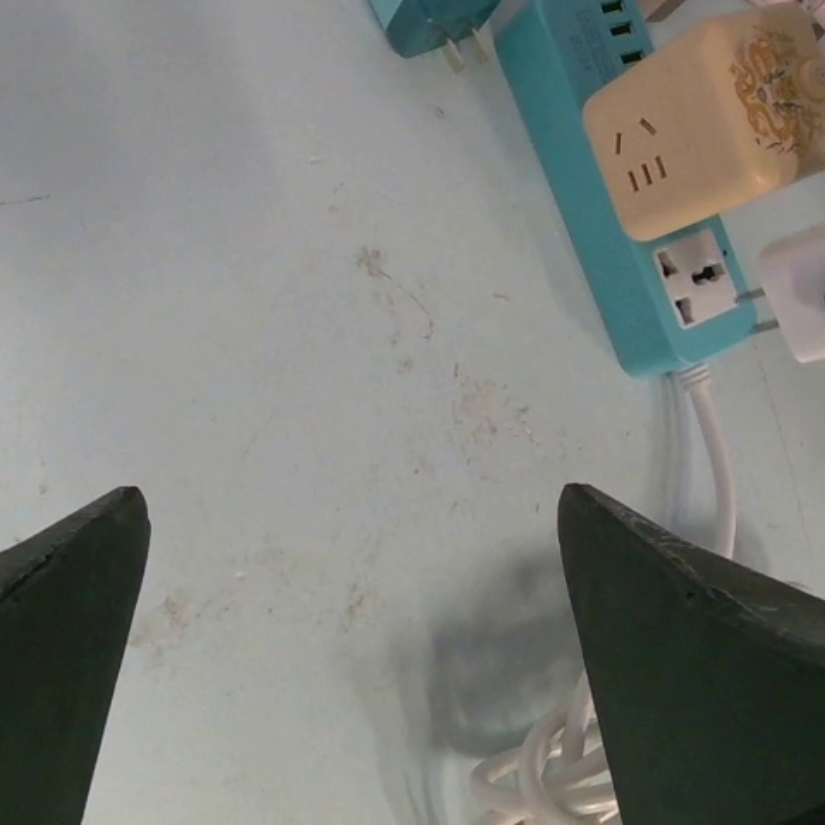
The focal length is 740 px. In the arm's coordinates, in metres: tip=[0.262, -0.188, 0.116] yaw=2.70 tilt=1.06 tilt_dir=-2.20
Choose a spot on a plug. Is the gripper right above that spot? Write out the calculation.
Plug: pixel (715, 124)
Where the gripper would land: (251, 510)
Error right in the picture ≈ 0.126 m
Error up in the picture ≈ 0.118 m
Picture right, in the arm's axes = (cos(yaw), sin(yaw)) = (cos(2.70), sin(2.70)) = (-0.904, 0.427)
Picture up, in the arm's axes = (-sin(yaw), cos(yaw)) = (-0.427, -0.904)
Move = error right × picture right + error up × picture up = 0.126 × (-0.904, 0.427) + 0.118 × (-0.427, -0.904) = (-0.164, -0.053) m
New position = tip + move = (0.262, -0.188) + (-0.164, -0.053) = (0.098, -0.241) m
Distance to move = √((-0.164)² + (-0.053)²) = 0.172 m
Lined up (within 0.02 m)? 0.172 ≥ 0.02, so no
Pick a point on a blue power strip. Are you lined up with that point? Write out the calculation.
Blue power strip: pixel (569, 43)
Where the gripper would land: (251, 510)
Error right in the picture ≈ 0.113 m
Error up in the picture ≈ 0.178 m
Picture right, in the arm's axes = (cos(yaw), sin(yaw)) = (cos(2.70), sin(2.70)) = (-0.904, 0.427)
Picture up, in the arm's axes = (-sin(yaw), cos(yaw)) = (-0.427, -0.904)
Move = error right × picture right + error up × picture up = 0.113 × (-0.904, 0.427) + 0.178 × (-0.427, -0.904) = (-0.178, -0.113) m
New position = tip + move = (0.262, -0.188) + (-0.178, -0.113) = (0.084, -0.301) m
Distance to move = √((-0.178)² + (-0.113)²) = 0.211 m
Lined up (within 0.02 m)? 0.211 ≥ 0.02, so no
